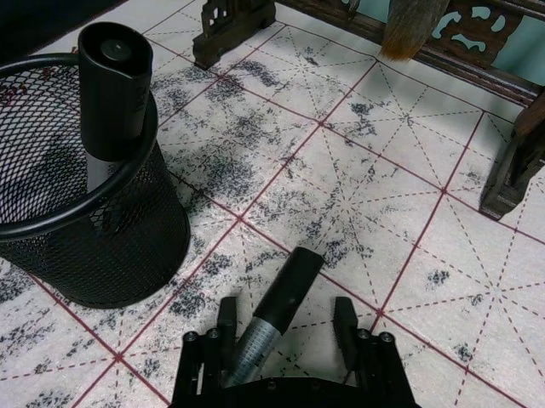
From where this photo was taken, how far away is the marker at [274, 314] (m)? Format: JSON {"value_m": 0.169}
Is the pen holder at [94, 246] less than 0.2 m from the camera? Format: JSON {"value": true}
